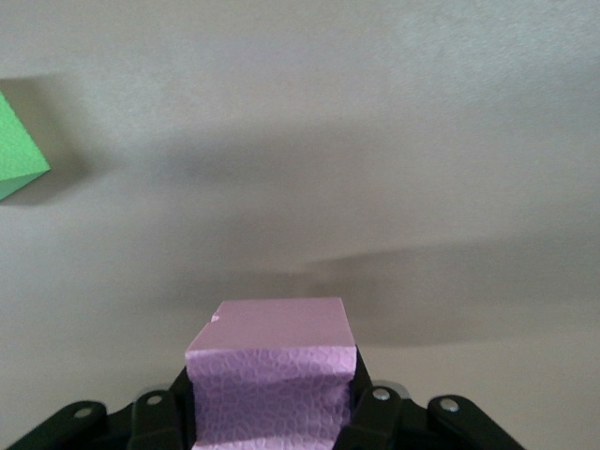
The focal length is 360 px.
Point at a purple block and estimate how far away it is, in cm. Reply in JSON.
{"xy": [272, 365], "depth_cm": 11.8}
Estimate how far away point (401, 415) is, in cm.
10.6
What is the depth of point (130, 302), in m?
0.259
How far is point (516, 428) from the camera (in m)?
0.244
